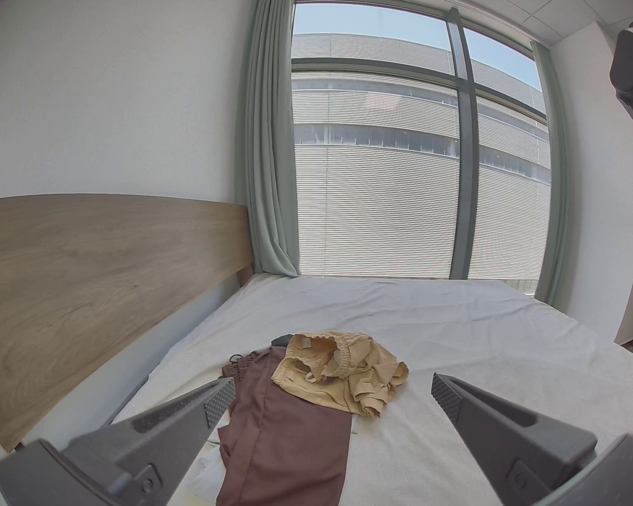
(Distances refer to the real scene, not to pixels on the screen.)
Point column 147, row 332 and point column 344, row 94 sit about 1.8 metres from each other.
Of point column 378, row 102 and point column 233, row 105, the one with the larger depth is point column 378, row 102.
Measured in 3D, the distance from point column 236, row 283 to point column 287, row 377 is 0.9 metres.
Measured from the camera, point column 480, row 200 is 1.4 metres away.
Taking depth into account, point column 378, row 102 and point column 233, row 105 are 1.0 metres apart.
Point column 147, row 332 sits 0.5 metres from the camera.
